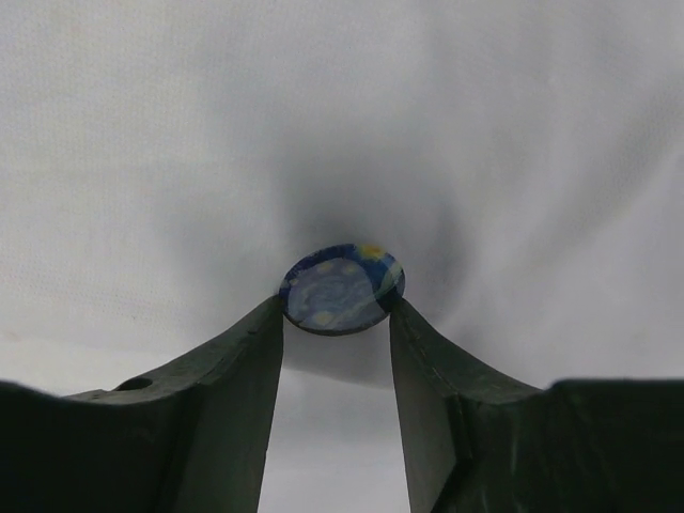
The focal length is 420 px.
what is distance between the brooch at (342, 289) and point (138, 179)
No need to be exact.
Around 7cm.

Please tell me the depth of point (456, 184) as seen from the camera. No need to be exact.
Around 13cm.

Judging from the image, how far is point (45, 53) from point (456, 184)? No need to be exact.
Around 11cm.

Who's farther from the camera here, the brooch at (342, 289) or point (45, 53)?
The brooch at (342, 289).

